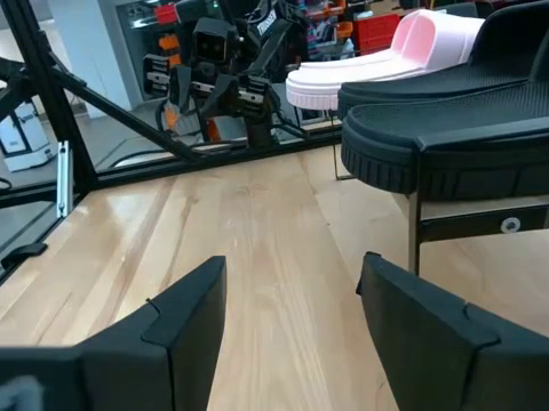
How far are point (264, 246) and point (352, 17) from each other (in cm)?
213.5

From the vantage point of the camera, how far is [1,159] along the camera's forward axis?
4.27 m

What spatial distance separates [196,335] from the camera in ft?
0.23

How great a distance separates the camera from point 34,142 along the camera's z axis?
416.6cm

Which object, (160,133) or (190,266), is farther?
(160,133)

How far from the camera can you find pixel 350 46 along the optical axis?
2.11m

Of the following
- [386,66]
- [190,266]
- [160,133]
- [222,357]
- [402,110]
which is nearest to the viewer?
[402,110]

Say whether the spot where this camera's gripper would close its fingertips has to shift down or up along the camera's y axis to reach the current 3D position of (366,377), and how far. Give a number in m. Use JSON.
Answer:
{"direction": "down", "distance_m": 0.102}

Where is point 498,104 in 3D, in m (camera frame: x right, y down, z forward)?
(0.109, -0.050, 0.186)

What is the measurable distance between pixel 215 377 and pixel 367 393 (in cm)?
11.2

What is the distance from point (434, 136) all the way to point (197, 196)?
1.649 ft

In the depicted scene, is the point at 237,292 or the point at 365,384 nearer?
the point at 365,384

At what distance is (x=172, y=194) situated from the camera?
64.1 cm

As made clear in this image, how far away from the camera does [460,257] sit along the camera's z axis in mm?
364

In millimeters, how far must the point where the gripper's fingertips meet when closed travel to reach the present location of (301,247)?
319

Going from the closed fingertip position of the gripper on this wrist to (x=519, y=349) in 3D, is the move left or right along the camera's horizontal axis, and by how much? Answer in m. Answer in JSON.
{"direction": "right", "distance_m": 0.032}

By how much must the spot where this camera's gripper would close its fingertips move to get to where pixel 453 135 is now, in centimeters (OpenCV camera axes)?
(6.2, -4.6, 3.3)

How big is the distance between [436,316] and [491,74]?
24.1 cm

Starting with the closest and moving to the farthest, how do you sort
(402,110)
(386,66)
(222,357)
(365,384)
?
(402,110)
(365,384)
(222,357)
(386,66)

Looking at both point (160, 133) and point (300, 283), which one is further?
point (160, 133)

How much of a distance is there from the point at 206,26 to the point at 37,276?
400mm

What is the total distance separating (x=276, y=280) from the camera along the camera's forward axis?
0.38 meters

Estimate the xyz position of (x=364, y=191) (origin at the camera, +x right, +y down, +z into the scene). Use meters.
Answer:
(0.125, -0.020, 0.526)

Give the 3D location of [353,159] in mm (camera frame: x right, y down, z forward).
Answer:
(36, -21, 173)

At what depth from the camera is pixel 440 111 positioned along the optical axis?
0.18 m

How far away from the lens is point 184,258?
44.2cm

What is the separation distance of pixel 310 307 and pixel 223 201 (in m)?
0.28
